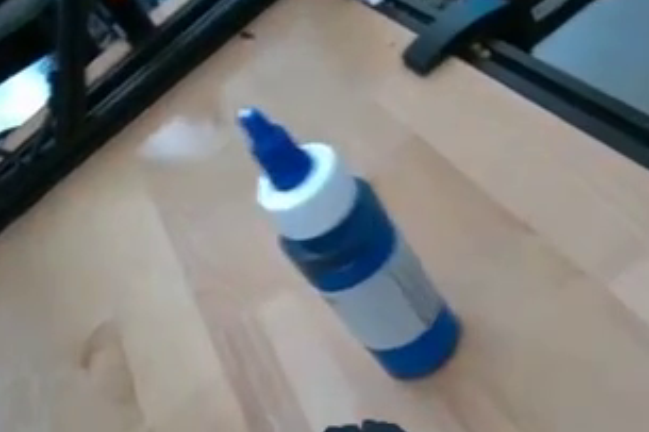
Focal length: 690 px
what is distance of the big blue bottle at (354,279) to the camera
1. 102 mm 2. 148 mm 3. 215 mm
3. 215 mm
How far should the jaws open to grab the big blue bottle at (354,279)?
1. 33 mm 2. 20 mm
1. 33 mm
